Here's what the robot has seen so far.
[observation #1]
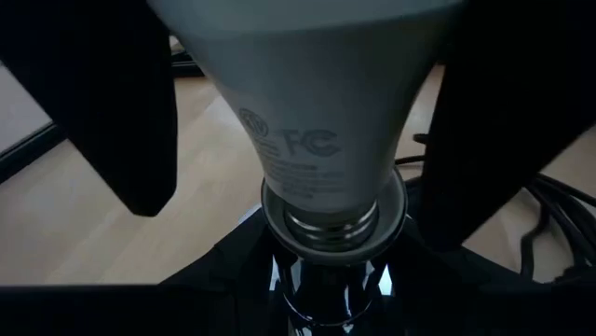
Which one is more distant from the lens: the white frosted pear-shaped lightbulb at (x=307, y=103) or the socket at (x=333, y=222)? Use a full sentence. Of the pair the white frosted pear-shaped lightbulb at (x=307, y=103) and the socket at (x=333, y=222), the one farther out is the socket.
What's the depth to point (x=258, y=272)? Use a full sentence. By my estimate, point (x=258, y=272) is 78 mm from the camera.
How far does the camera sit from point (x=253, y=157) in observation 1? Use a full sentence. Looking through the camera, point (x=253, y=157) in observation 1 is about 316 mm away.
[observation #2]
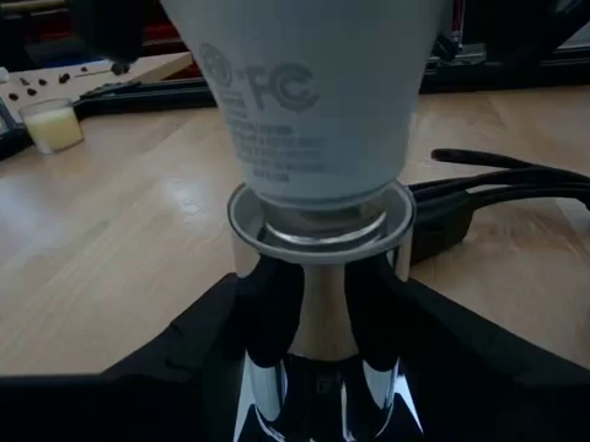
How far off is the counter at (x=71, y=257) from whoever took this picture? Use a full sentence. The photo places the counter at (x=71, y=257) at a depth of 223 mm.
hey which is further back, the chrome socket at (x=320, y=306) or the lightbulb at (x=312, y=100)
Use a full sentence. Seen from the camera, of the chrome socket at (x=320, y=306) and the lightbulb at (x=312, y=100) the further one is the chrome socket.
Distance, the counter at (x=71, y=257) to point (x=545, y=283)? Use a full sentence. The estimated distance from point (x=545, y=283) to the counter at (x=71, y=257) is 237 mm.
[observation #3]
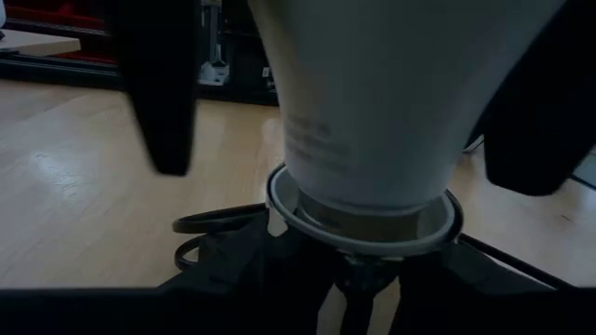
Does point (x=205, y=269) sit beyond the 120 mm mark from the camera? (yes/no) No
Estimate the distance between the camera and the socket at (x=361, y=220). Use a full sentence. From where the picture was taken, the socket at (x=361, y=220) is about 68 mm away.
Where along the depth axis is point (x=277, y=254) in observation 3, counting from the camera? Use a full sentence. Point (x=277, y=254) in observation 3 has a depth from the camera of 73 mm.
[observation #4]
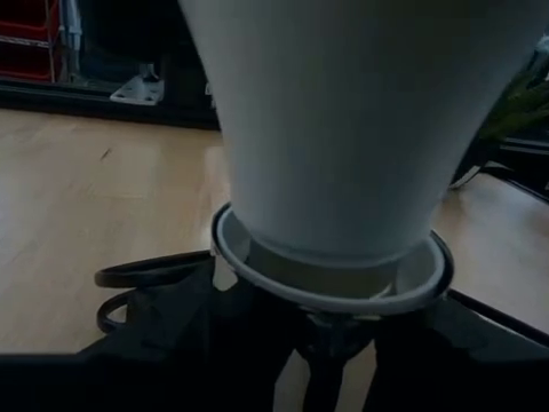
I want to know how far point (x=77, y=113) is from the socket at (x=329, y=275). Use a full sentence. As the crow flies, point (x=77, y=113) to the socket at (x=329, y=275) is 498 mm.
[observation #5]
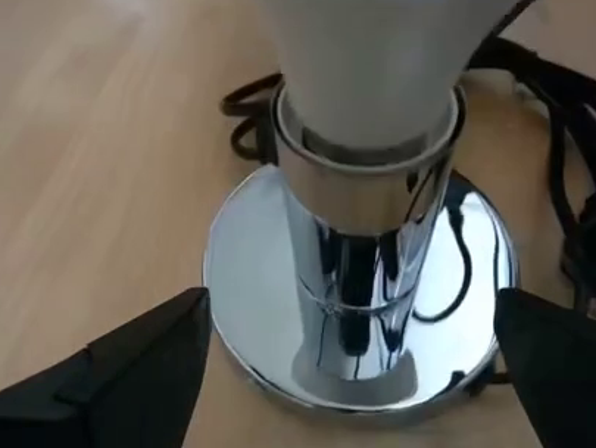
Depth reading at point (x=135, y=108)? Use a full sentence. The range from the camera to point (x=135, y=108) is 246 mm.
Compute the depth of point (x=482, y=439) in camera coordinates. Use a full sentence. Point (x=482, y=439) lies at roughly 158 mm from the camera.
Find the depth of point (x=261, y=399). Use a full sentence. Seen from the camera, point (x=261, y=399) lies at a depth of 172 mm.
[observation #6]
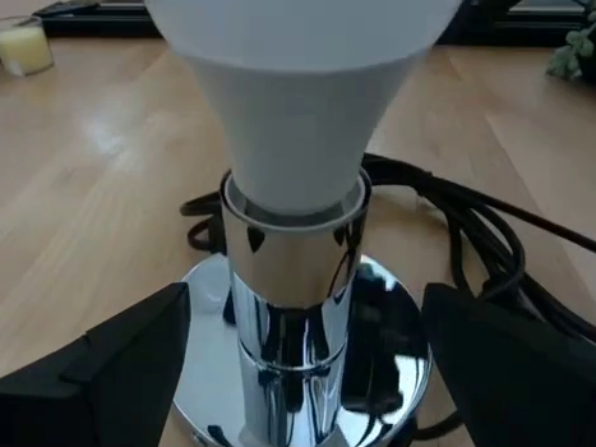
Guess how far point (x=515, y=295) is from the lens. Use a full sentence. The distance from the camera to point (x=515, y=295) comes out to 188 mm.
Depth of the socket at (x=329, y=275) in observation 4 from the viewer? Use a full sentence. The depth of the socket at (x=329, y=275) in observation 4 is 71 mm.
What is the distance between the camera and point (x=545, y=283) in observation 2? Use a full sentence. The distance from the camera to point (x=545, y=283) in observation 2 is 164 mm.
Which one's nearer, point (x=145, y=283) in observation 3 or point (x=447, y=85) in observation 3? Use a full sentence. For point (x=145, y=283) in observation 3 versus point (x=447, y=85) in observation 3, closer to the camera is point (x=447, y=85) in observation 3.
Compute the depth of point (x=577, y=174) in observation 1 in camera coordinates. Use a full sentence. From where the picture was taken, point (x=577, y=174) in observation 1 is about 229 mm away.
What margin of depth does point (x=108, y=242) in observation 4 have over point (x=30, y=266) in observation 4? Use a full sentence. Point (x=108, y=242) in observation 4 sits deeper in the scene than point (x=30, y=266) in observation 4, by 31 mm.
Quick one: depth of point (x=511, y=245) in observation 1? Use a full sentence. The distance from the camera to point (x=511, y=245) in observation 1 is 190 mm.
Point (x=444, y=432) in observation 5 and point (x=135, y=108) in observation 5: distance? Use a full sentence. A straight line from point (x=444, y=432) in observation 5 to point (x=135, y=108) in observation 5 would be 205 mm long.
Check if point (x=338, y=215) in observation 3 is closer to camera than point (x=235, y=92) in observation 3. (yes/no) Yes
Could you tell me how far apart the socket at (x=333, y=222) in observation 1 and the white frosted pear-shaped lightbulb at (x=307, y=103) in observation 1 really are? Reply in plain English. Straight-line distance, the socket at (x=333, y=222) in observation 1 to the white frosted pear-shaped lightbulb at (x=307, y=103) in observation 1: 35 mm.
